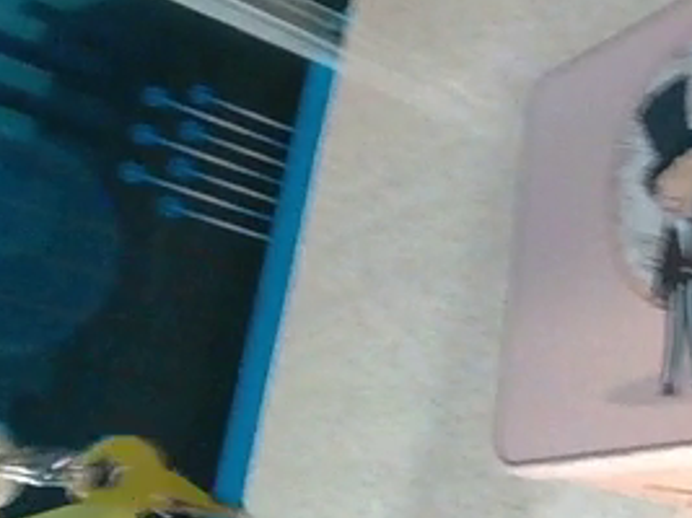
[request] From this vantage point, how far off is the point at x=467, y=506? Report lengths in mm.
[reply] 552 mm
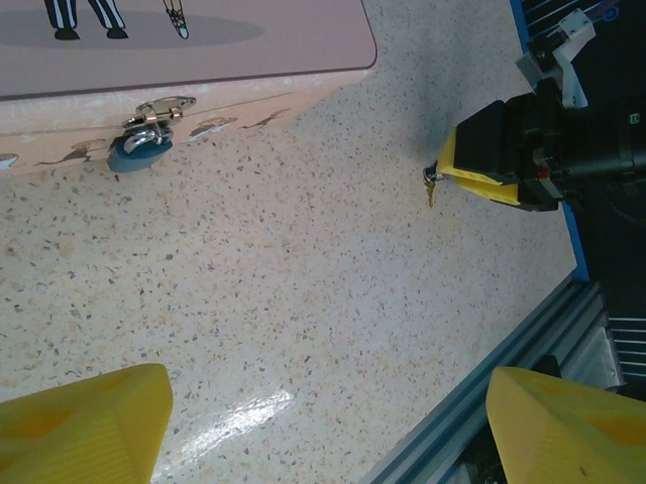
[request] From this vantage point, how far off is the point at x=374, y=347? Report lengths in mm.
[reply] 300 mm
